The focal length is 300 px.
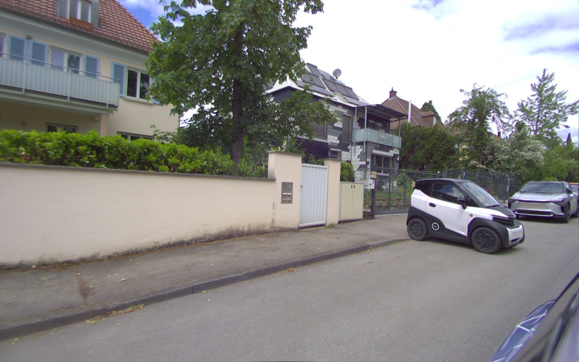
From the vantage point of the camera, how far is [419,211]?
766cm

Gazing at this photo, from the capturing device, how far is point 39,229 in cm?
446

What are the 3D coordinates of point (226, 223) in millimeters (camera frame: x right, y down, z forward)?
(-1269, 954, 6485)

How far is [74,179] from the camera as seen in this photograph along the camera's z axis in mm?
4743

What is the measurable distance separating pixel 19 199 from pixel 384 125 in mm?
25389

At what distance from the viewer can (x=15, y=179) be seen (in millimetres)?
4307

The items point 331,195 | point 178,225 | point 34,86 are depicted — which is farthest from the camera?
point 34,86

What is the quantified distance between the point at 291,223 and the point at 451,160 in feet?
72.1

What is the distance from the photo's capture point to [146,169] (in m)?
6.45

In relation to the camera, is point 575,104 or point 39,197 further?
point 575,104

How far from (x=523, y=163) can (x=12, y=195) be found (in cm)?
2672

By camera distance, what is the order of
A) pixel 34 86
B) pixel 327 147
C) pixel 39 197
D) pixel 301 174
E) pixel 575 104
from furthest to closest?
pixel 575 104
pixel 327 147
pixel 34 86
pixel 301 174
pixel 39 197

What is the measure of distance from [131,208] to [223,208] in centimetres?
181

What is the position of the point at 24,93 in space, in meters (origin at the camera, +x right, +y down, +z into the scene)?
(-8.39, -2.58, 9.60)

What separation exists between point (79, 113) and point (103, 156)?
8.81 metres

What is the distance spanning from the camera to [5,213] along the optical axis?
4223mm

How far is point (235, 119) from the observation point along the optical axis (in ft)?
28.1

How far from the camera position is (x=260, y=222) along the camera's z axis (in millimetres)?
7072

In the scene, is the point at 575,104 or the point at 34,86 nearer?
the point at 34,86

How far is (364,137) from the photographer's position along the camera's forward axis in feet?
73.7

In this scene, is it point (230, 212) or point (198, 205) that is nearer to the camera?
point (198, 205)

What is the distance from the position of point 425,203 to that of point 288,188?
11.4 feet

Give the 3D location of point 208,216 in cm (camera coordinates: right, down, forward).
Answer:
(-159, 77, 619)
